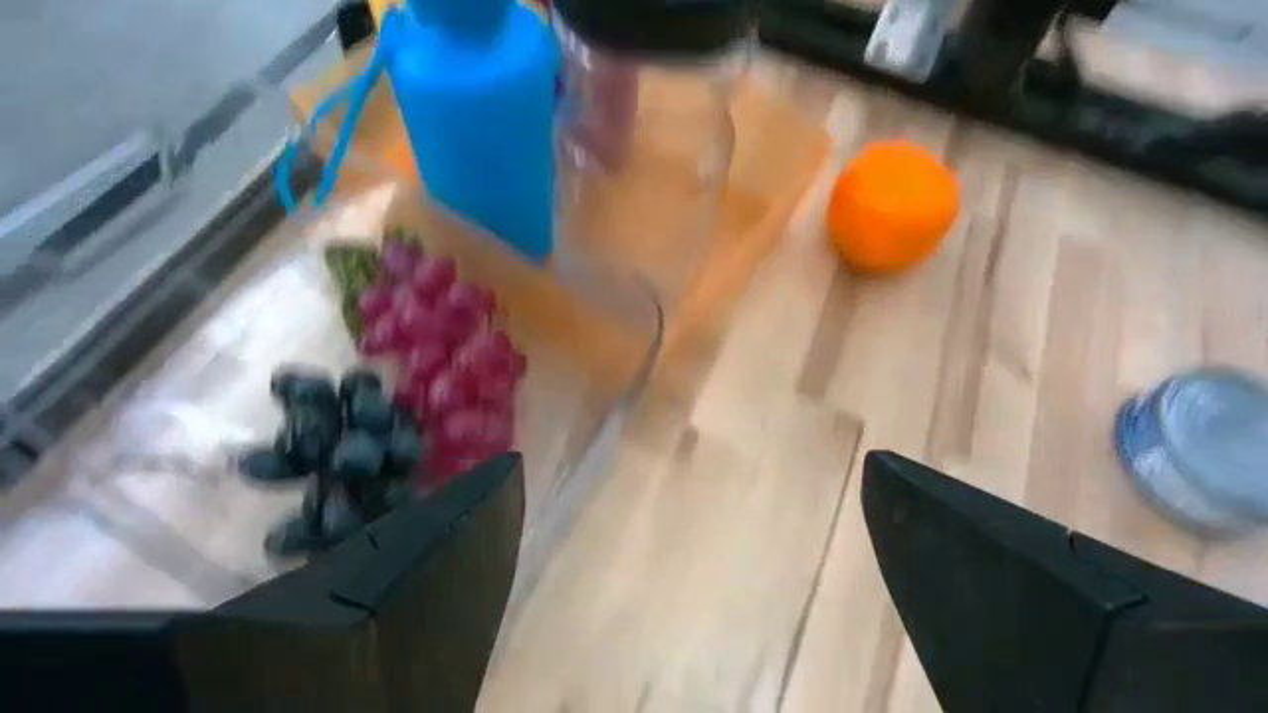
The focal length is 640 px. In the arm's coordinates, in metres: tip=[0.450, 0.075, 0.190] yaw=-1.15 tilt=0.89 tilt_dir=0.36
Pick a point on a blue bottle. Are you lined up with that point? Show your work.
Blue bottle: pixel (472, 115)
Going straight down, the gripper lands at: (631, 638)
Error right in the picture ≈ -0.075 m
Error up in the picture ≈ 0.188 m
Picture right, in the arm's axes = (cos(yaw), sin(yaw)) = (cos(-1.15), sin(-1.15)) = (0.408, -0.913)
Picture up, in the arm's axes = (-sin(yaw), cos(yaw)) = (0.913, 0.408)
Move = error right · picture right + error up · picture up = -0.075 · (0.408, -0.913) + 0.188 · (0.913, 0.408) = (0.141, 0.145) m
Goal = tip + move = (0.450, 0.075) + (0.141, 0.145) = (0.591, 0.220) m
Length of the move = √(0.141² + 0.145²) = 0.202 m
Lined up (within 0.02 m)? 0.202 ≥ 0.02, so no
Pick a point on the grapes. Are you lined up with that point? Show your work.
Grapes: pixel (440, 353)
Going straight down, the gripper lands at: (631, 638)
Error right in the picture ≈ -0.089 m
Error up in the picture ≈ 0.110 m
Picture right, in the arm's axes = (cos(yaw), sin(yaw)) = (cos(-1.15), sin(-1.15)) = (0.408, -0.913)
Picture up, in the arm's axes = (-sin(yaw), cos(yaw)) = (0.913, 0.408)
Move = error right · picture right + error up · picture up = -0.089 · (0.408, -0.913) + 0.110 · (0.913, 0.408) = (0.064, 0.126) m
Goal = tip + move = (0.450, 0.075) + (0.064, 0.126) = (0.514, 0.201) m
Length of the move = √(0.064² + 0.126²) = 0.141 m
Lined up (within 0.02 m)? 0.141 ≥ 0.02, so no
